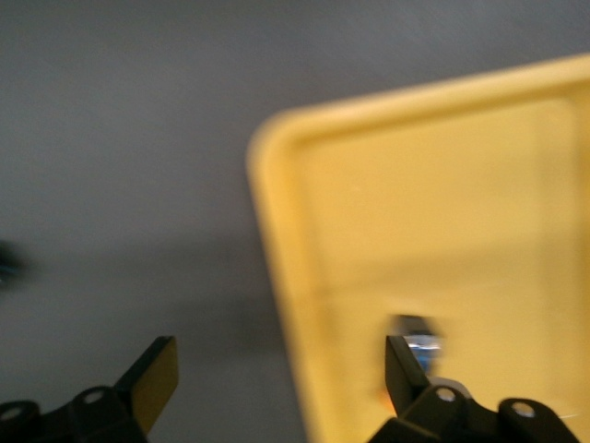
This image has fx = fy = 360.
### Camera distance of the point at <470, 137> in metres? Leave out the unit.
0.270

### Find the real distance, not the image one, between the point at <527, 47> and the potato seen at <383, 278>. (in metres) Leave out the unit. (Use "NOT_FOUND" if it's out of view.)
NOT_FOUND

### Give the pixel coordinates of a yellow tray. (Use "NOT_FOUND" if it's out of view.)
<277, 212>

